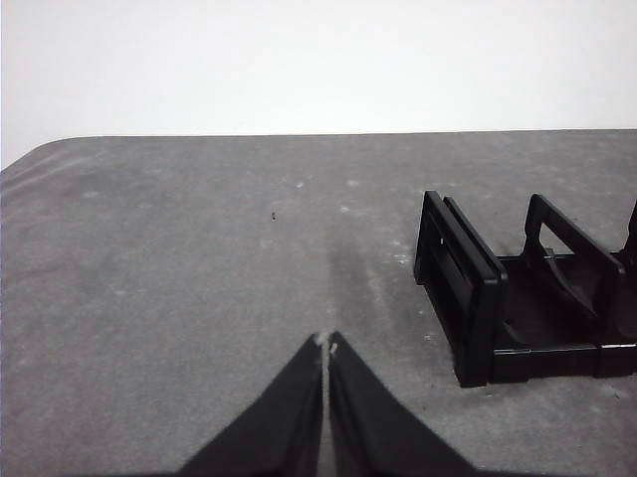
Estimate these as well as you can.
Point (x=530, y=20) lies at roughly 66 cm from the camera.
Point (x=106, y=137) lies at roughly 70 cm from the camera.
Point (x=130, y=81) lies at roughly 67 cm from the camera.
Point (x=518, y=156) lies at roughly 63 cm from the camera.
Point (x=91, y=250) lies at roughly 41 cm from the camera.
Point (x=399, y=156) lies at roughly 63 cm from the camera.
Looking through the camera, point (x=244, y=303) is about 35 cm away.
